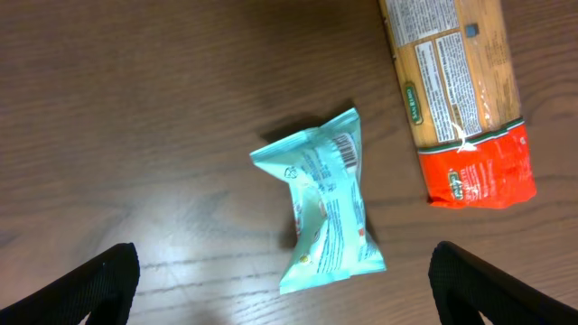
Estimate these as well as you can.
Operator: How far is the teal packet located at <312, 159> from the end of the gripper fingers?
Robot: 11.1 cm
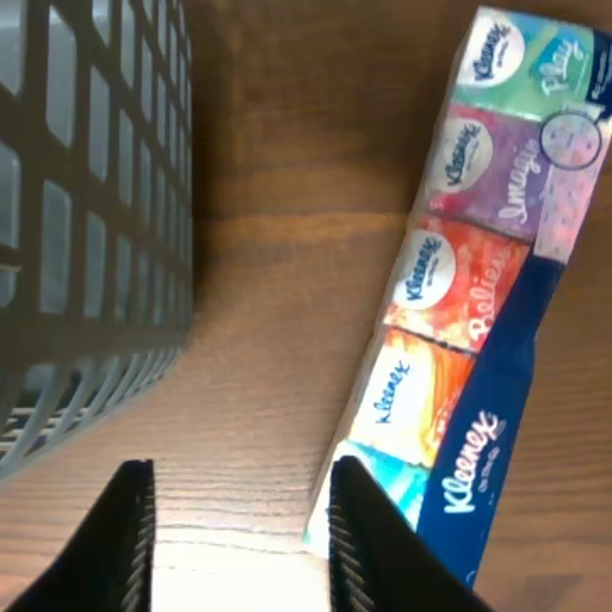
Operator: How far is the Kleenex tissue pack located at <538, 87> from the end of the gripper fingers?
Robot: 24.2 cm
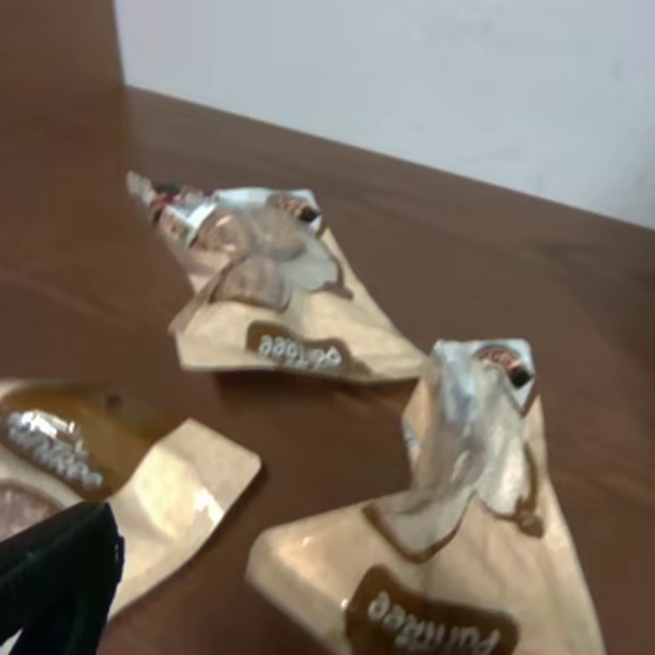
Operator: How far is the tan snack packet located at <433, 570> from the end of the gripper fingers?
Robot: 15.0 cm
